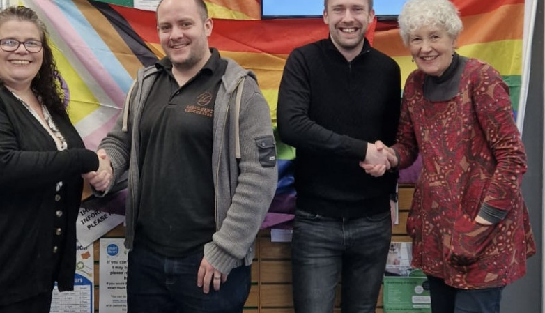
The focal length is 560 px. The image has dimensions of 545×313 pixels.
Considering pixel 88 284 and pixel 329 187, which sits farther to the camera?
pixel 88 284

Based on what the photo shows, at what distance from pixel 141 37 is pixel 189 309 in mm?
1347

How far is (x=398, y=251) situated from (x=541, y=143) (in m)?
0.90

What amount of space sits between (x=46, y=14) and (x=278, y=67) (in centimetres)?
110

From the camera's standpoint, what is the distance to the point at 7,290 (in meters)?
1.66

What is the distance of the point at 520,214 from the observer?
6.32 ft

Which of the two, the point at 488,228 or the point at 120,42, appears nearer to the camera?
the point at 488,228

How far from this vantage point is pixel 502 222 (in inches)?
73.4

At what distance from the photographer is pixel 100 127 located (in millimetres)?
2581

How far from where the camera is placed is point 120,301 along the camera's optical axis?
2.80 metres

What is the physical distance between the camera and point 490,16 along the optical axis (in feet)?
8.82

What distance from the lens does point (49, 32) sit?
98.1 inches

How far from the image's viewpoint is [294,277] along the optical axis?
88.8 inches

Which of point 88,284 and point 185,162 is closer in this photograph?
point 185,162

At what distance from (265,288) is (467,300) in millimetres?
1170

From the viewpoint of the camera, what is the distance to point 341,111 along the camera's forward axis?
6.97 ft

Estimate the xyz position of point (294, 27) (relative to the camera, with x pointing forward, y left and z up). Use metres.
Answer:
(2.70, -0.11, 0.63)

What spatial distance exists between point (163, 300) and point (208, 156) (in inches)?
21.3

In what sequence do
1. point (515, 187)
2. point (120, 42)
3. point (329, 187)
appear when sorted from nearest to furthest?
1. point (515, 187)
2. point (329, 187)
3. point (120, 42)

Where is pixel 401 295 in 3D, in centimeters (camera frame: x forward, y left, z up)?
(288, -66, -71)

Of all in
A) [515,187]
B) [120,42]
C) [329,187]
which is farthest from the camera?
[120,42]

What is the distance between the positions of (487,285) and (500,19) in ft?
4.60

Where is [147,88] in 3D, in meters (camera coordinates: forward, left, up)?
(2.02, 0.46, 0.25)
